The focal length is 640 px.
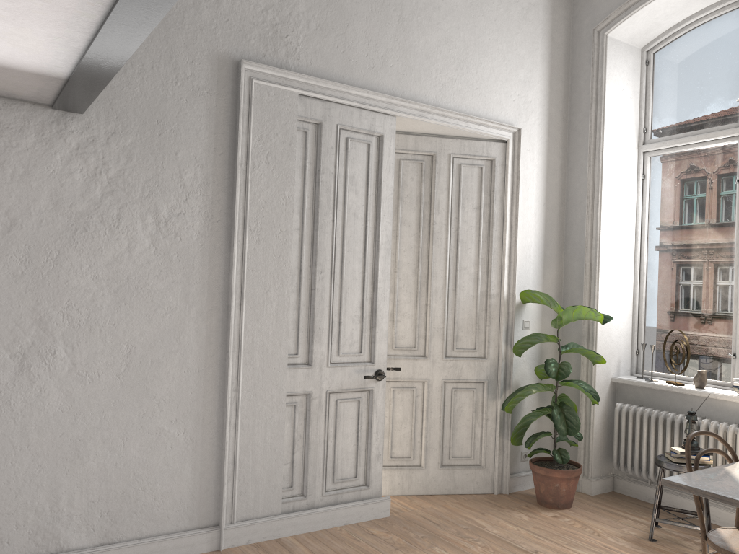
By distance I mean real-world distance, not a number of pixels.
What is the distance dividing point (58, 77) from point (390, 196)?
2292 millimetres

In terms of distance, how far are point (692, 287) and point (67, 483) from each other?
459 cm

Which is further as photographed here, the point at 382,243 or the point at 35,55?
the point at 382,243

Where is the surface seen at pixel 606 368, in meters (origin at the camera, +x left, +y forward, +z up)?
(-1.94, 5.25, -0.70)

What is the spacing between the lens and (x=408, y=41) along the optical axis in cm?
456

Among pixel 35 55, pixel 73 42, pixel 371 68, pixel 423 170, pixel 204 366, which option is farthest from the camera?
pixel 423 170

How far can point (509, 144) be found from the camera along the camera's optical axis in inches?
201

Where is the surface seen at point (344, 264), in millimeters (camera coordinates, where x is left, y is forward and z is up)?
(168, 4323, 123)

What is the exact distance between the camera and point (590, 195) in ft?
17.2

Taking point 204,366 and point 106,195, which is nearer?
point 106,195

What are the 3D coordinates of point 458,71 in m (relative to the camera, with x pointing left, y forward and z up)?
(-0.67, 4.82, 1.59)

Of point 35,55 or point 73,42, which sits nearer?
point 73,42

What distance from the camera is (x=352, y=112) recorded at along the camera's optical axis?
4.33 m

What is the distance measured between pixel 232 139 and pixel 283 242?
0.70m

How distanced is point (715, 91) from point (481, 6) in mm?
1929

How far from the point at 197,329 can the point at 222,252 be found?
48 centimetres

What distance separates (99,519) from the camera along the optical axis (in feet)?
11.3

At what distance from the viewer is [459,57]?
4.83 metres

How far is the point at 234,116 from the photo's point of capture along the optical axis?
3.85 meters

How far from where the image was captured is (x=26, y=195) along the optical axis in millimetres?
3249

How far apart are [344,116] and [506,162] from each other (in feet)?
4.93

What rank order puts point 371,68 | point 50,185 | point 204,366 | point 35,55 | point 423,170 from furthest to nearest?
point 423,170 → point 371,68 → point 204,366 → point 50,185 → point 35,55

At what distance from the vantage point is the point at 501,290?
5.10 metres
